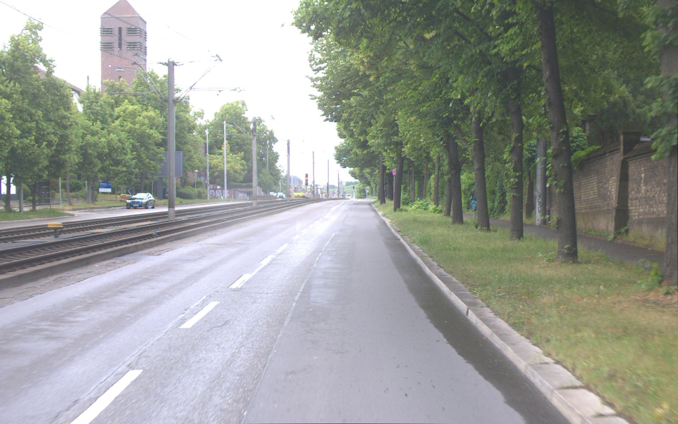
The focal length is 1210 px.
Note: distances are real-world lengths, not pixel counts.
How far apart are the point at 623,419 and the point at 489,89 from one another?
2450 centimetres

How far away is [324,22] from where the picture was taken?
3090cm

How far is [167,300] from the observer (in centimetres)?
1646

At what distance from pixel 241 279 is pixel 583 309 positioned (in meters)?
8.02

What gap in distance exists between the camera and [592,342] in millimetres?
10435

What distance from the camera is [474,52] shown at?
2958cm

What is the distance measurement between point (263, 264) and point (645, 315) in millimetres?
12547

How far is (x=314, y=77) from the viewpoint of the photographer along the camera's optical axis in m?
44.6

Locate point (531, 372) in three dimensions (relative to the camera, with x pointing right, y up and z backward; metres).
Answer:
(1.56, -1.32, -9.72)

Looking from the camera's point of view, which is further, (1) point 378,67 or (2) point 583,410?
(1) point 378,67

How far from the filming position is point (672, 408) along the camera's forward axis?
7.29 metres

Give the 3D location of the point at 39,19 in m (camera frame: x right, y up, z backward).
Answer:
(-18.24, 11.46, -74.11)

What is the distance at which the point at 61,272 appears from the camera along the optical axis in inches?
782

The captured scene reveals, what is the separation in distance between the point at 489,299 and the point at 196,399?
7230mm

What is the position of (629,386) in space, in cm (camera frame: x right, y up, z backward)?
(202, -123, -837)

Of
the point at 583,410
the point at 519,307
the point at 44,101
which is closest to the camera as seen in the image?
the point at 583,410

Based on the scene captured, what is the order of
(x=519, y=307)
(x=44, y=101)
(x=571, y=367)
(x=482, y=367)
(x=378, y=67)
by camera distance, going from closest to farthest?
(x=571, y=367) → (x=482, y=367) → (x=519, y=307) → (x=378, y=67) → (x=44, y=101)

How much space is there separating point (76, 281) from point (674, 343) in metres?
11.4

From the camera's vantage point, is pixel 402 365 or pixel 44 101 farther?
pixel 44 101

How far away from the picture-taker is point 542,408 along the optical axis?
845cm

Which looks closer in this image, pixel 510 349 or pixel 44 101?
pixel 510 349

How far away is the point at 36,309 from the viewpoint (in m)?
14.9

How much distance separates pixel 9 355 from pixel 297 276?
10.5m
